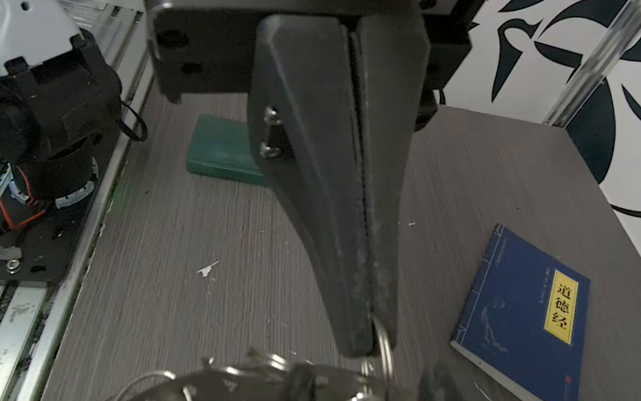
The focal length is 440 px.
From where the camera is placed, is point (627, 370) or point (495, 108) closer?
point (627, 370)

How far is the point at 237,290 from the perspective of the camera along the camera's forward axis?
1.485ft

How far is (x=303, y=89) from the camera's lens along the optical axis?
10.7 centimetres

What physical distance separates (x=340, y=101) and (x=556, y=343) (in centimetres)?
48.0

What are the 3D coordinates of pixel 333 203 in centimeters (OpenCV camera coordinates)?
(0.4, 0.0, 10.8)

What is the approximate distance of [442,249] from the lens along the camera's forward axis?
0.539 metres

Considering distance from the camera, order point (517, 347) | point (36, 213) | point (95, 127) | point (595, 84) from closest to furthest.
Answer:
1. point (95, 127)
2. point (36, 213)
3. point (517, 347)
4. point (595, 84)

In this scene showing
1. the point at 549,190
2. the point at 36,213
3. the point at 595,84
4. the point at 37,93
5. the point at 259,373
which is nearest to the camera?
the point at 259,373

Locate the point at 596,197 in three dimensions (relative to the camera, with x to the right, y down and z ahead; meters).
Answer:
(0.456, -0.003, 0.685)

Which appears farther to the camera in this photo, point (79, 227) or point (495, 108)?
point (495, 108)

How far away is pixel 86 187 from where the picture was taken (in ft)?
1.458

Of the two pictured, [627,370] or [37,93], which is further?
[627,370]

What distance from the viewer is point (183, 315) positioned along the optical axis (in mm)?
428

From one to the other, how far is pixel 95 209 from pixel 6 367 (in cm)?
13.9

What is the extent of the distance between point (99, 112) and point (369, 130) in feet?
1.119

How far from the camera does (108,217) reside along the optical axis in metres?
0.467

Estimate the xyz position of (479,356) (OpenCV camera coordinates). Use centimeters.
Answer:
(16.3, 14.5, 45.5)

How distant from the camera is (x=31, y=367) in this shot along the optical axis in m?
0.381

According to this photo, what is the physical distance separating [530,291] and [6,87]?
539 mm

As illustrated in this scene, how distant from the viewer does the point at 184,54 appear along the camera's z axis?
0.387ft

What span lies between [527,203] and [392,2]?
0.592 metres

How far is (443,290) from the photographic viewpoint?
0.505 m

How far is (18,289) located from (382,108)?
1.329ft
